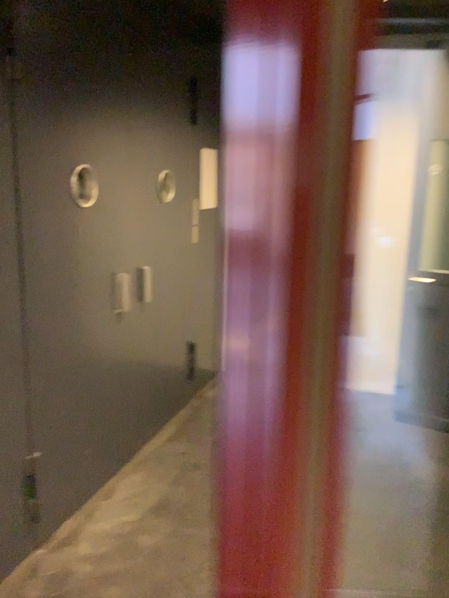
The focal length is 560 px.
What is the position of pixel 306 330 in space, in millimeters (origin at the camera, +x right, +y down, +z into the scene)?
(45, 17, 307)

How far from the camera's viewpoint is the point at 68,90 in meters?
2.41

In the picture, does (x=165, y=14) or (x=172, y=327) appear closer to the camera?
(x=165, y=14)

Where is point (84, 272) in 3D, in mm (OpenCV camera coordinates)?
(-669, -125, 2673)

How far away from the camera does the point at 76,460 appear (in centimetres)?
275

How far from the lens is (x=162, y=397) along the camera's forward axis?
3711 mm

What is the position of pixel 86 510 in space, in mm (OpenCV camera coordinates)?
(-673, 1033, 2762)

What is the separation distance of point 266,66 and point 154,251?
318cm

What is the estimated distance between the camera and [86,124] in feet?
8.45

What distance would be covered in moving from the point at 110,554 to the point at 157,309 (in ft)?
4.95

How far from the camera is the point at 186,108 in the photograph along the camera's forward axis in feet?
11.9

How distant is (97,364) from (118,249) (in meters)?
0.61

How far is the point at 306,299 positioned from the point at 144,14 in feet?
10.1

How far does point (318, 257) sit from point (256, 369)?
0.07m

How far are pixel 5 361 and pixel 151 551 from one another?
3.40ft

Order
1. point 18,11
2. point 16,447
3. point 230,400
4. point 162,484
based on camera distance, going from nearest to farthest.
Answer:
1. point 230,400
2. point 18,11
3. point 16,447
4. point 162,484

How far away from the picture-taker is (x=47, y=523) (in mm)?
2551

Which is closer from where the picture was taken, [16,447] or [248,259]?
[248,259]

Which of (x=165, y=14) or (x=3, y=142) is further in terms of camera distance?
(x=165, y=14)

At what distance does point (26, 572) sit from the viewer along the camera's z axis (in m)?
2.30

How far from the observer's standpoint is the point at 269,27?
0.87 feet

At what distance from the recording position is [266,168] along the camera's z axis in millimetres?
280

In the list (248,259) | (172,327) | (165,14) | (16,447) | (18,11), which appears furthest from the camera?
(172,327)
